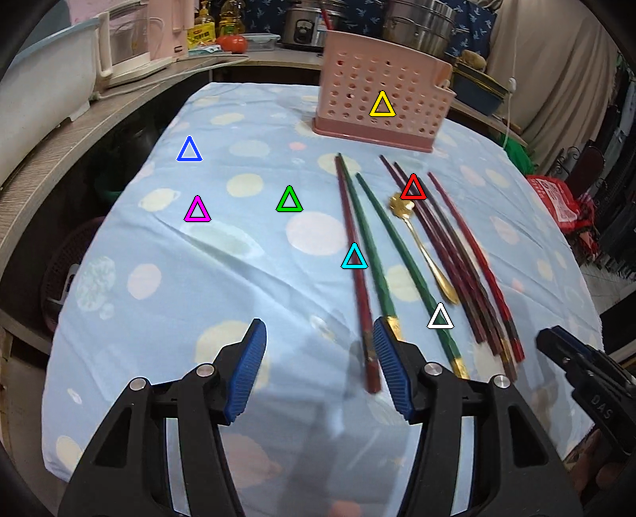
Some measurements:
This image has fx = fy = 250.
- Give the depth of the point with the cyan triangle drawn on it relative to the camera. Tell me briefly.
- Approximately 184 mm.
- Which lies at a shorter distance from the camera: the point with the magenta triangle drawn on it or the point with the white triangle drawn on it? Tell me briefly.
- The point with the white triangle drawn on it is closer.
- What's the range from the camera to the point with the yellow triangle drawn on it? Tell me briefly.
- Approximately 260 mm.
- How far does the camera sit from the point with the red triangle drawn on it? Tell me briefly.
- That's 249 mm.
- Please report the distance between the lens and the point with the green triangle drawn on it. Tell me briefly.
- I'd estimate 212 mm.
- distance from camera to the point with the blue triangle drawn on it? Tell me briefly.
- Estimated at 248 mm.
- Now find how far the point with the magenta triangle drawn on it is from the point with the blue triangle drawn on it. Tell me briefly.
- roughly 119 mm
